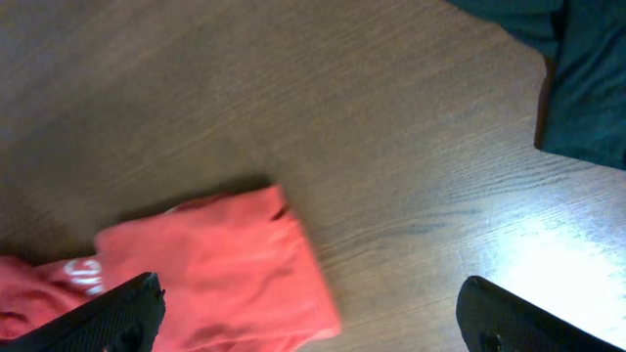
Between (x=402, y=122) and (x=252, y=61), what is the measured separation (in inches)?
6.03

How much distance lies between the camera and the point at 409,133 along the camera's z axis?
29.2cm

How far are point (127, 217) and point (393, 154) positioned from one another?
301mm

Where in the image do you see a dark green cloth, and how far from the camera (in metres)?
(577, 78), 0.251 metres

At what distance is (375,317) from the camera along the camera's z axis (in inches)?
12.99

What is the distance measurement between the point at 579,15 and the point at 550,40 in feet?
0.07

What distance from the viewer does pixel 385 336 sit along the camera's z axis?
13.06 inches

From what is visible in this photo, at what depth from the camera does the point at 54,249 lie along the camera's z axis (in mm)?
386

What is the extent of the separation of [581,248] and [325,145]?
0.25m

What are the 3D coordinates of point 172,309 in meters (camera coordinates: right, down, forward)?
(-0.160, 0.156, 0.366)

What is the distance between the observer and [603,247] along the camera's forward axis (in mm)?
281

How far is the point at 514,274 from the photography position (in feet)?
0.98

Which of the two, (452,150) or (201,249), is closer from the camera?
(452,150)

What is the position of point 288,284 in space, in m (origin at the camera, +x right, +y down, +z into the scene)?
(-0.024, 0.117, 0.340)

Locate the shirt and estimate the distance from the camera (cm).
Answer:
(216, 274), 35.0 cm

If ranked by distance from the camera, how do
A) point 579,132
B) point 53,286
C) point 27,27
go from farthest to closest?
1. point 53,286
2. point 27,27
3. point 579,132

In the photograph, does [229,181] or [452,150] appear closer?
[452,150]

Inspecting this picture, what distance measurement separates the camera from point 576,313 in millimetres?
296

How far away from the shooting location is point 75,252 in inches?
15.03
